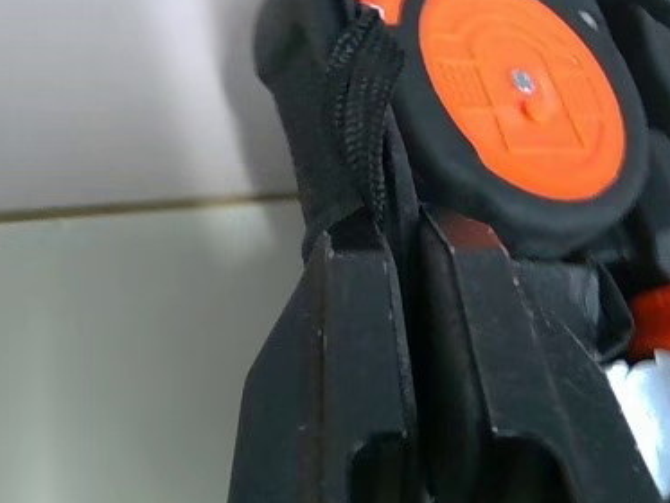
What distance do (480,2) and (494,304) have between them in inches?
2.81

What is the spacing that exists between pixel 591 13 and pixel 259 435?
0.382ft

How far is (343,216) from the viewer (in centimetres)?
9.2

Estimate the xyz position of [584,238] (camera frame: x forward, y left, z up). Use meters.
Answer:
(0.115, -0.040, 0.002)

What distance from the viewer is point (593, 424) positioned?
0.063 m

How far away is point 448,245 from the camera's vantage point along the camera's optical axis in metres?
0.079

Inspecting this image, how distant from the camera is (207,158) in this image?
0.151 m

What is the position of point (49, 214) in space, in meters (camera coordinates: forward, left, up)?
(0.132, 0.053, 0.007)

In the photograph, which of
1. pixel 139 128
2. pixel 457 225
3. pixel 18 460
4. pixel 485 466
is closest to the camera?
pixel 485 466

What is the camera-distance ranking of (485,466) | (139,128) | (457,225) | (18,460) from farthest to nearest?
(139,128) → (18,460) → (457,225) → (485,466)

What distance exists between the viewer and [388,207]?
0.084 meters

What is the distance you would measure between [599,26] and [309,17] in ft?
0.195

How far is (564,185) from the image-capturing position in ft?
0.373

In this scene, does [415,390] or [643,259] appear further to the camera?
[643,259]

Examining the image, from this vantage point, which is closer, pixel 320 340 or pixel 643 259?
pixel 320 340

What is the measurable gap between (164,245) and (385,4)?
0.061 metres

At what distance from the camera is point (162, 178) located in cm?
14.4

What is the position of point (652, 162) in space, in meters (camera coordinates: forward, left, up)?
(0.131, -0.059, 0.017)

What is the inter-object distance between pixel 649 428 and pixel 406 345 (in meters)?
0.059

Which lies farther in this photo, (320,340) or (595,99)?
(595,99)

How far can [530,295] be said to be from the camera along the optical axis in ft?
0.256

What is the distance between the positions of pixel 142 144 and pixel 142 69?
0.069 feet

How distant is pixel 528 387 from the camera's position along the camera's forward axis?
0.064 m
